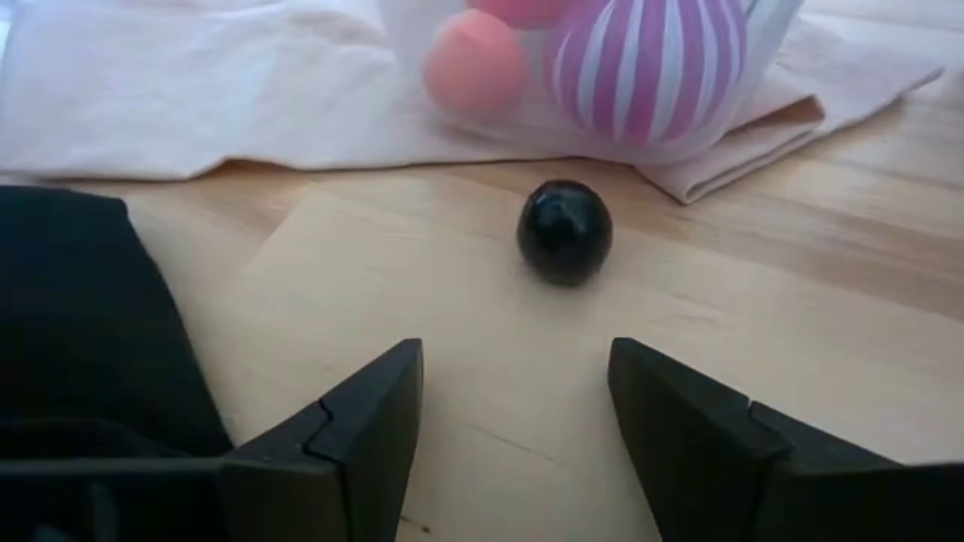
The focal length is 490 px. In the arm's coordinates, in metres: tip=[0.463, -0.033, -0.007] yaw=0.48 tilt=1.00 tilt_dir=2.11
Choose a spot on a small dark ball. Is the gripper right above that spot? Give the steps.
Small dark ball: at (565, 231)
Spot straight below the gripper: (527, 360)
Error right in the image ≈ 0.010 m
Error up in the image ≈ 0.022 m
Image right, in the arm's axes = (cos(yaw), sin(yaw)) = (cos(0.48), sin(0.48)) = (0.887, 0.462)
Image up, in the arm's axes = (-sin(yaw), cos(yaw)) = (-0.462, 0.887)
Move = error right × image right + error up × image up = 0.010 × (0.887, 0.462) + 0.022 × (-0.462, 0.887) = (-0.001, 0.024) m
Goal = tip + move = (0.463, -0.033) + (-0.001, 0.024) = (0.462, -0.009) m
Distance to move = √((-0.001)² + 0.024²) = 0.024 m
Lined up (within 0.02 m)? 0.024 ≥ 0.02, so no
